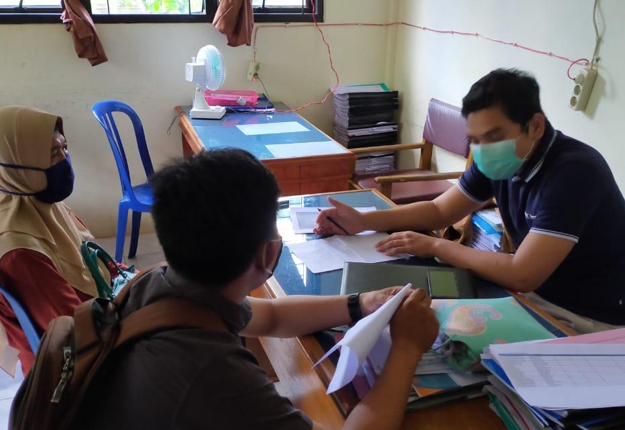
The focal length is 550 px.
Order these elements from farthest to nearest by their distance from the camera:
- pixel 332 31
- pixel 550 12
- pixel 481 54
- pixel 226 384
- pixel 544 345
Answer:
pixel 332 31 → pixel 481 54 → pixel 550 12 → pixel 544 345 → pixel 226 384

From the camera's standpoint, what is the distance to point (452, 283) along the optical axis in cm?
127

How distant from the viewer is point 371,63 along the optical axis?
370 centimetres

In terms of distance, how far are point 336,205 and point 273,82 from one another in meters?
2.17

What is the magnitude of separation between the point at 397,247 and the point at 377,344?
0.49 metres

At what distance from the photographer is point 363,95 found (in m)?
3.46

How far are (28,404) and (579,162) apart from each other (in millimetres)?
1288

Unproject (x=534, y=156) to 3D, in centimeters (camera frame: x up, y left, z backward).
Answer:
(15, -59, -145)

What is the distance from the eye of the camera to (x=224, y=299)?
2.75 ft

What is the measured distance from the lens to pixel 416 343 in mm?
925

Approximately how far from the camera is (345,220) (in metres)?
1.56

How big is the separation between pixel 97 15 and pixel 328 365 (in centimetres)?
282

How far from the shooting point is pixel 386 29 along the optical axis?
3643 mm

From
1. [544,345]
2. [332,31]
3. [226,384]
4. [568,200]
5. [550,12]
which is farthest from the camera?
[332,31]

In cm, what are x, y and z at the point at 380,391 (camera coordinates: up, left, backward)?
(-28, -11, -86)

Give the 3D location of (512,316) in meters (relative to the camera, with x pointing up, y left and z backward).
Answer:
(-0.20, -0.39, -1.07)

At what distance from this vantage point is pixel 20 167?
4.84 ft

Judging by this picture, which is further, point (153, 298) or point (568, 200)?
point (568, 200)

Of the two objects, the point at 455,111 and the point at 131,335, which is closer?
the point at 131,335

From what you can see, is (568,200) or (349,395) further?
(568,200)

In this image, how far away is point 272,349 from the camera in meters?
1.24

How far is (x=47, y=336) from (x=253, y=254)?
1.06 feet

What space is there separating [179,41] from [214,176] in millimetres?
2769
